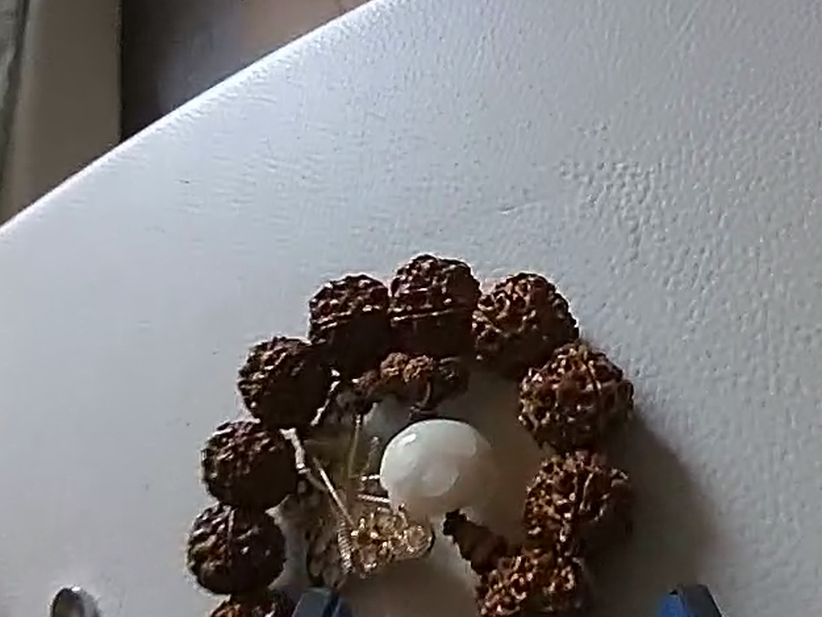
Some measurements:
### I'm wondering whether the white bead at pixel (435, 468) is less wide than 1.4 inches.
Yes

### Camera distance of the white table at pixel (817, 291)? Tell me briefly.
Its depth is about 5.5 inches.

